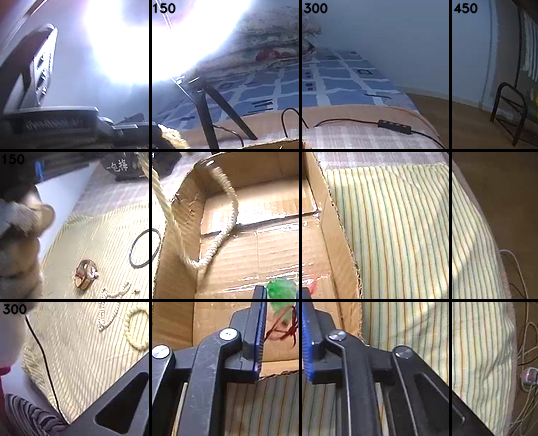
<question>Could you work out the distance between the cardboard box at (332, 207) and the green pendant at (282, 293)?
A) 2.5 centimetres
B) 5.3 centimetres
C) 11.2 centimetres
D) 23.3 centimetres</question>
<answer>C)</answer>
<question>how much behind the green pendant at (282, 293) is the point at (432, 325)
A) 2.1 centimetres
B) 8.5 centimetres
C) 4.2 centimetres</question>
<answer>C)</answer>
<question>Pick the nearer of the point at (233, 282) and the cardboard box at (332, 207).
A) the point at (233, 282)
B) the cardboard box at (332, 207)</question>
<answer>B)</answer>
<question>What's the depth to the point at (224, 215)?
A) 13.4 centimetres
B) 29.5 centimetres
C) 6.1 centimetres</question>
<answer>B)</answer>
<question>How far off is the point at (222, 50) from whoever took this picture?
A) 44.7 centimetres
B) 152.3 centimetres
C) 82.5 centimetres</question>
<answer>C)</answer>
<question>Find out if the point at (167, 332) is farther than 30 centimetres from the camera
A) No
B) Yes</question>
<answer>A)</answer>
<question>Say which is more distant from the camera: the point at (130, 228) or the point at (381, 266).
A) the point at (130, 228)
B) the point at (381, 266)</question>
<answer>A)</answer>
